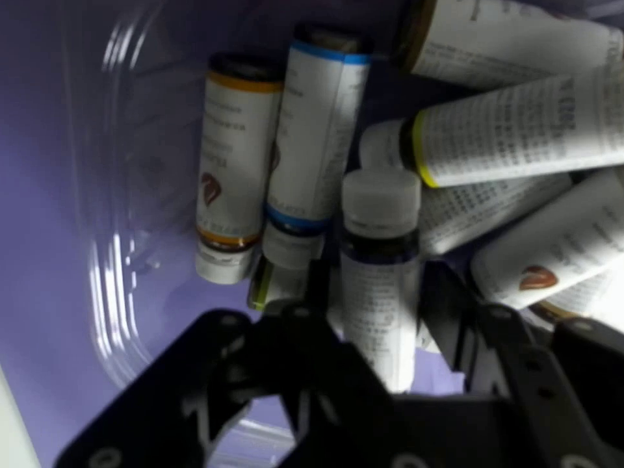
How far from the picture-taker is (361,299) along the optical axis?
0.456 ft

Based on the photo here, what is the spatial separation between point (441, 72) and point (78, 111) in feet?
0.413

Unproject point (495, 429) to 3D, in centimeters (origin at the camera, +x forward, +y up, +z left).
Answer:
(9.0, -3.6, -3.4)

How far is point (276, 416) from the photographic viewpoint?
0.241 metres

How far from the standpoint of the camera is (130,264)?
20.1cm

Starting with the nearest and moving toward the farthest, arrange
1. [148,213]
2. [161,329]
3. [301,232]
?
[301,232], [148,213], [161,329]

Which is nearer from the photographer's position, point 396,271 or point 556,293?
point 396,271

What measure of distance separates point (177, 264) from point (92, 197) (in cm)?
4.3

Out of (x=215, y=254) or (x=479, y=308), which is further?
(x=215, y=254)

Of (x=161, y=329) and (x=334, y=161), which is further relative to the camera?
(x=161, y=329)

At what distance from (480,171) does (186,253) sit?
0.119 m

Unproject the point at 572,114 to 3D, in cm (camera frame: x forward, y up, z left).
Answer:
(11.5, 2.8, -6.1)

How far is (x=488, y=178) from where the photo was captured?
13.4 cm

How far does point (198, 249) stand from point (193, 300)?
0.045 meters

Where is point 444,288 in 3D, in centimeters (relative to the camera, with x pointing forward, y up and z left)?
(15.8, -1.8, -4.3)

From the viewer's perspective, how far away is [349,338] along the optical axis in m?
0.148

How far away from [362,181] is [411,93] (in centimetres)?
4.3

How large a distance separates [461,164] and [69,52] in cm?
13.4

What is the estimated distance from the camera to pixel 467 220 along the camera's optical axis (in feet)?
0.487

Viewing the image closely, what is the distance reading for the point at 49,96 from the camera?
169 millimetres

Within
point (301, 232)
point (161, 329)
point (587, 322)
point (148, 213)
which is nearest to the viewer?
point (587, 322)

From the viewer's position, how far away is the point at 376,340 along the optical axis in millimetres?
143

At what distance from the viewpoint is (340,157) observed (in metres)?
0.144
